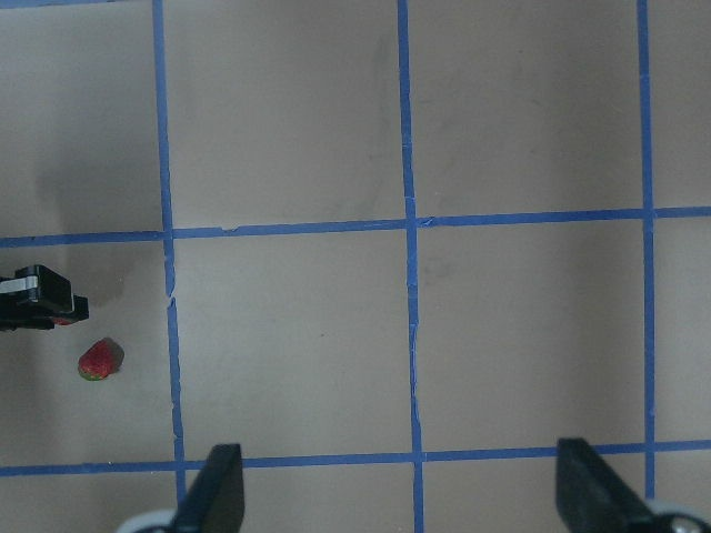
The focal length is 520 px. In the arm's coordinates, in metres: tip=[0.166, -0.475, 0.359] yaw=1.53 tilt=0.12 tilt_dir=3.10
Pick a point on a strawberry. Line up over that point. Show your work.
Strawberry: pixel (102, 361)
Where the gripper would land: (374, 331)
Error right in the picture ≈ -0.266 m
Error up in the picture ≈ -0.020 m
Picture right, in the arm's axes = (cos(yaw), sin(yaw)) = (cos(1.53), sin(1.53)) = (0.041, 0.999)
Picture up, in the arm's axes = (-sin(yaw), cos(yaw)) = (-0.999, 0.041)
Move = error right · picture right + error up · picture up = -0.266 · (0.041, 0.999) + (-0.020) · (-0.999, 0.041) = (0.009, -0.267) m
Target = tip + move = (0.166, -0.475) + (0.009, -0.267) = (0.175, -0.742) m
Distance to move = √(0.009² + (-0.267)²) = 0.267 m
Already lined up (within 0.02 m)? 0.267 ≥ 0.02, so no
